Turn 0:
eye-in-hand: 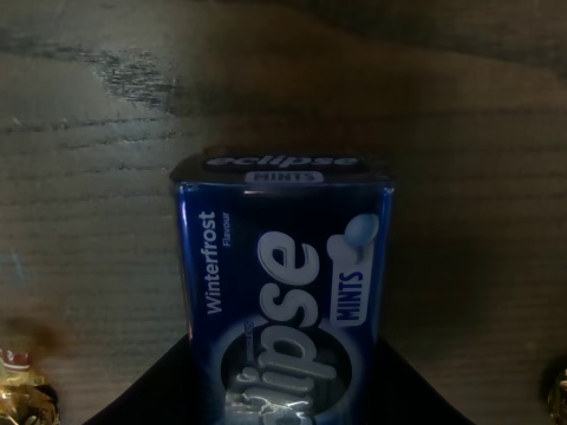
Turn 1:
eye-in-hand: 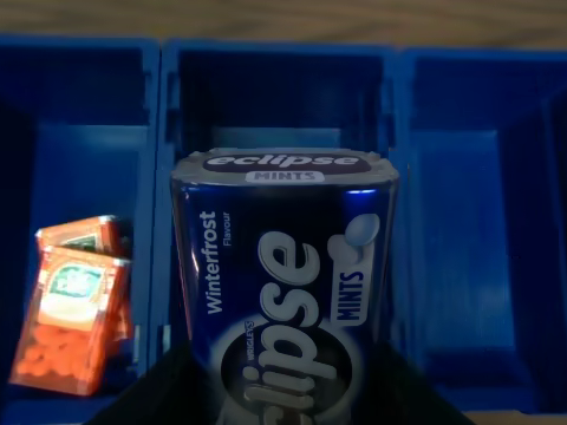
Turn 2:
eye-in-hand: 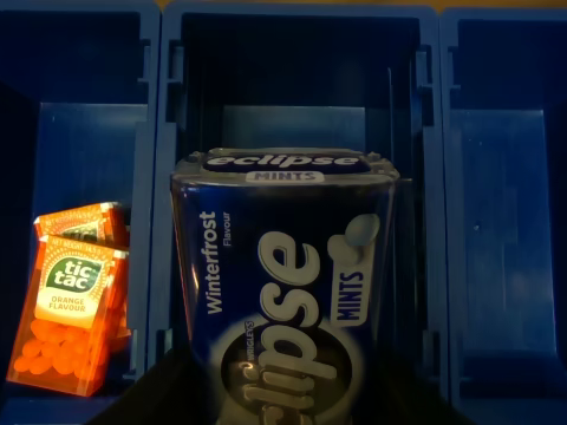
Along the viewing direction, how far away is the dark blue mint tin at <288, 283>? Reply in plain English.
Measured from the camera, the dark blue mint tin at <288, 283> is 6.8 centimeters away.
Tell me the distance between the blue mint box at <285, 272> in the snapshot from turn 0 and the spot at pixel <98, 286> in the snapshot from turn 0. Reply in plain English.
Taking depth into account, the blue mint box at <285, 272> in the snapshot from turn 0 and the spot at pixel <98, 286> in the snapshot from turn 0 are 5.9 centimeters apart.
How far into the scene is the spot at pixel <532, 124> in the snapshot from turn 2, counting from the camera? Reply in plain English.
The spot at pixel <532, 124> in the snapshot from turn 2 has a depth from the camera of 21.3 centimeters.
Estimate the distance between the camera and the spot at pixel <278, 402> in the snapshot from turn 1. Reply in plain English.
The estimated depth of the spot at pixel <278, 402> in the snapshot from turn 1 from the camera is 7.3 centimeters.
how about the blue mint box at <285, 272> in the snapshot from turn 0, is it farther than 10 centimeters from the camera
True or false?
False.
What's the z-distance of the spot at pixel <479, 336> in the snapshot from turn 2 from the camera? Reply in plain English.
In camera coordinates, the spot at pixel <479, 336> in the snapshot from turn 2 has a depth of 20.3 centimeters.
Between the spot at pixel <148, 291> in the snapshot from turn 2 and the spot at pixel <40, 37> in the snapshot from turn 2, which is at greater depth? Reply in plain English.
Given the spot at pixel <148, 291> in the snapshot from turn 2 and the spot at pixel <40, 37> in the snapshot from turn 2, the farther one from the lens is the spot at pixel <40, 37> in the snapshot from turn 2.
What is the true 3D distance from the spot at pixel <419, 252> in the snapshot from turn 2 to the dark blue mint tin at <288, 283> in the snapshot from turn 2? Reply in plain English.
The segment joining the spot at pixel <419, 252> in the snapshot from turn 2 and the dark blue mint tin at <288, 283> in the snapshot from turn 2 has a length of 8.1 centimeters.
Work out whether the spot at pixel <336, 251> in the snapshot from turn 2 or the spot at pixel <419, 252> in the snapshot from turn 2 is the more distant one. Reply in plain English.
As for the spot at pixel <336, 251> in the snapshot from turn 2 and the spot at pixel <419, 252> in the snapshot from turn 2, the farther away is the spot at pixel <419, 252> in the snapshot from turn 2.
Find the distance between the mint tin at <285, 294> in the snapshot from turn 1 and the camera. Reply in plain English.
The mint tin at <285, 294> in the snapshot from turn 1 appears at a camera distance of 6.8 centimeters.
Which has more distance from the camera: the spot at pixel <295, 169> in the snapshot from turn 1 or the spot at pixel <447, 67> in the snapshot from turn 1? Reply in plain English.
Measured from the camera, the farther of the spot at pixel <447, 67> in the snapshot from turn 1 and the spot at pixel <295, 169> in the snapshot from turn 1 is the spot at pixel <447, 67> in the snapshot from turn 1.
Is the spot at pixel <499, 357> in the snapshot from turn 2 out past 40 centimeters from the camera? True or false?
False.
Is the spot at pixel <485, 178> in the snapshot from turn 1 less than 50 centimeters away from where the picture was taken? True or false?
True.
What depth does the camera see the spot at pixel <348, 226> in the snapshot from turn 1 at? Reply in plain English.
From the lens, the spot at pixel <348, 226> in the snapshot from turn 1 is about 6.5 centimeters away.
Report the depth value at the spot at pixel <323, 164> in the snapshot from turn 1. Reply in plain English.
In camera coordinates, the spot at pixel <323, 164> in the snapshot from turn 1 has a depth of 7.3 centimeters.
